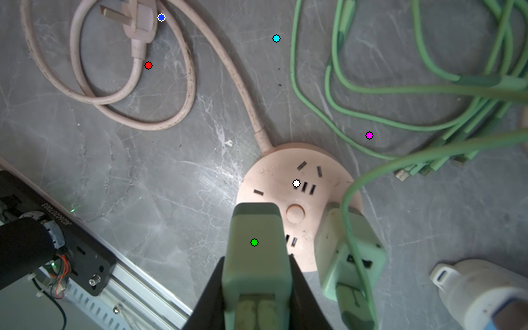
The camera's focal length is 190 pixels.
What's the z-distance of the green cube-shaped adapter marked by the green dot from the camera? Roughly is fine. 8 centimeters
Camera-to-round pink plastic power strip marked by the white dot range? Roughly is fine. 14 centimeters
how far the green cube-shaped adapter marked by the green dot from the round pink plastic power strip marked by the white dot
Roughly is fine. 7 centimeters
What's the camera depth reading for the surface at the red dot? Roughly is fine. 18 centimeters
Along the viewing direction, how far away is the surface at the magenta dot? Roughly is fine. 15 centimeters
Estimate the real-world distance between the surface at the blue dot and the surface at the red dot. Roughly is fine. 4 centimeters
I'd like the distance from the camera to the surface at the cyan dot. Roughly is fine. 15 centimeters
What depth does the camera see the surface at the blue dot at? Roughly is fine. 17 centimeters
